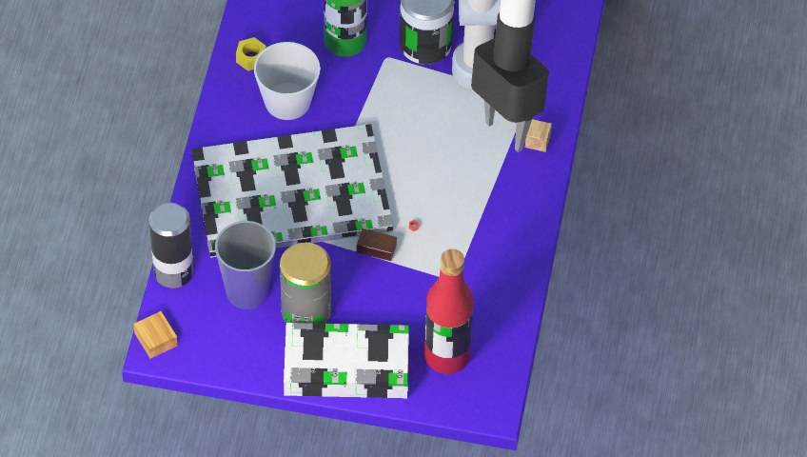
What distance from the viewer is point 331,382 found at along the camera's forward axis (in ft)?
13.35

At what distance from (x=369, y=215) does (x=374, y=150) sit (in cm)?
10.7

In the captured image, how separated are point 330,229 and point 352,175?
0.09 m

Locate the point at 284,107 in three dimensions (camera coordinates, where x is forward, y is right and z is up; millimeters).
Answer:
(4307, -164, 166)

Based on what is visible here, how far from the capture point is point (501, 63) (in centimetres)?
379.3

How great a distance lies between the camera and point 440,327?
4030mm

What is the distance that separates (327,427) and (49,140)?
2.449 ft

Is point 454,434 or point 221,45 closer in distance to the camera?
point 454,434

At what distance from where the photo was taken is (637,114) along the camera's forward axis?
17.955 ft

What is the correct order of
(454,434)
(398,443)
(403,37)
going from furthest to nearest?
(398,443), (403,37), (454,434)

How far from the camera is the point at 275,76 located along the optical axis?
4.36 meters

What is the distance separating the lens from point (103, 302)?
5.24 meters

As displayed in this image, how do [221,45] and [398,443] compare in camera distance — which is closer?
[221,45]

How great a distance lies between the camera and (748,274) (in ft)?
17.36

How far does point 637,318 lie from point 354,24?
109.3 centimetres

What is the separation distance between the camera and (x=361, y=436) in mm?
5107

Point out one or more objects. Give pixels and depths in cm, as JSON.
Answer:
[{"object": "can", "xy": [305, 284], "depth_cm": 405.5}, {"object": "book", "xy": [295, 186], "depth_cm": 426.5}]

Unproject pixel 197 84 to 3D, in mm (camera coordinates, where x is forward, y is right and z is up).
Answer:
(5494, -360, 252)
